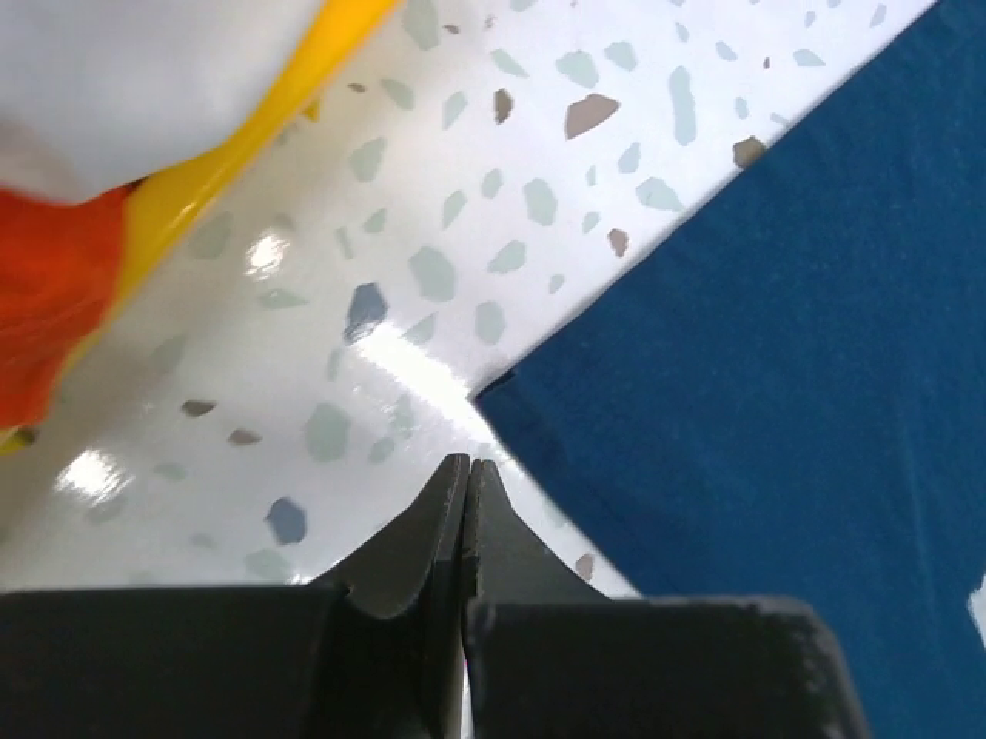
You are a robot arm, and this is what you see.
Measured left/right from the fingertips, the navy cloth at pixel (758, 422) sits five inches right.
In the pointing direction, the distance still to close between the jaws and the navy cloth at pixel (758, 422) is three inches.
